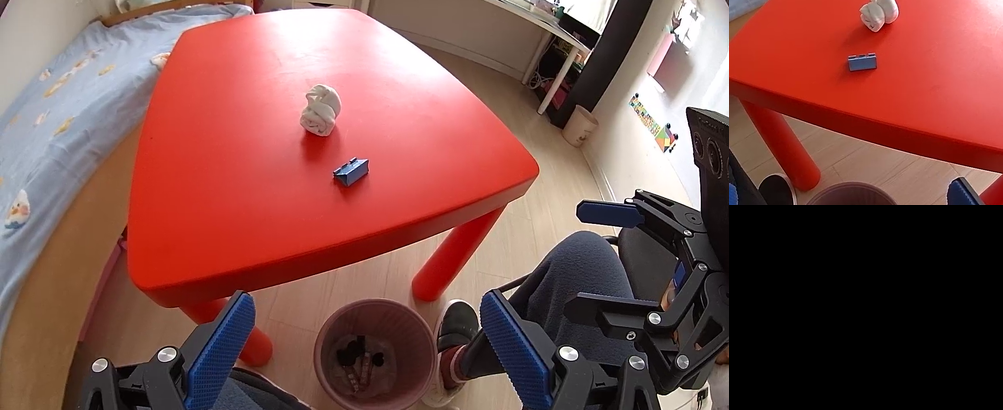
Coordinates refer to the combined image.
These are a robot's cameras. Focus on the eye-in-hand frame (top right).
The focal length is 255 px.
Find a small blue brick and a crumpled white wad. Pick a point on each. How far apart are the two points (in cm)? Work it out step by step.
Small blue brick: at (862, 62), depth: about 28.5 cm
Crumpled white wad: at (878, 10), depth: about 30.9 cm
Gap across the image: about 7.9 cm
Depth gap = 30.9 - 28.5 = 2.4 cm
Distance = sqrt(gap across the image^2 + depth gap^2) = sqrt(7.9^2 + 2.4^2) = 8.3 cm
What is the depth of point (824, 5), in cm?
39.5
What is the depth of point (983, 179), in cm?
63.0
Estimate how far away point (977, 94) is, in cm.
24.4
